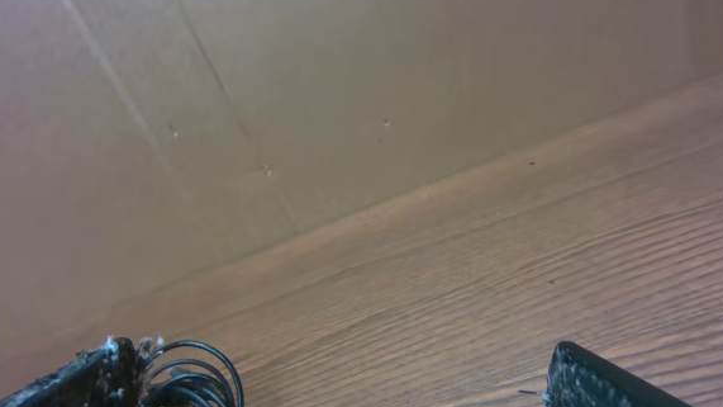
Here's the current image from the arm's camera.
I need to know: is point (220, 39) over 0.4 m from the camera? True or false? true
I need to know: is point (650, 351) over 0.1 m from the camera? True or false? true
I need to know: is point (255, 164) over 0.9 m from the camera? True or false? false
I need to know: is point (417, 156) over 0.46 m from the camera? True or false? true
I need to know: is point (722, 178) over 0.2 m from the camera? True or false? true
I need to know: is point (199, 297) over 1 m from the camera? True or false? false
